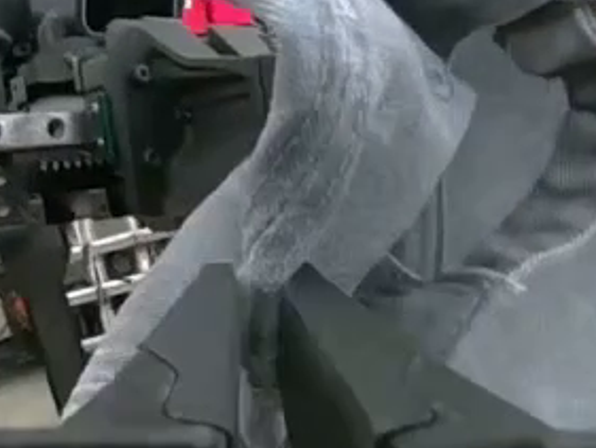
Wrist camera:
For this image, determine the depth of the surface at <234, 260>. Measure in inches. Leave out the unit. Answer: 4.1
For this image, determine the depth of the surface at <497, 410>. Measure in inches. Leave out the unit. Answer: 2.6
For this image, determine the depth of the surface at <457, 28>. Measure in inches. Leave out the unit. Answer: 5.5
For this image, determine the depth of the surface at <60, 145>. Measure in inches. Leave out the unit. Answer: 7.5
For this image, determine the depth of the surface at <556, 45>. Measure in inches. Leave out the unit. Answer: 5.6
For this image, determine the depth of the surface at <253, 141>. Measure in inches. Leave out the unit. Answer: 7.7
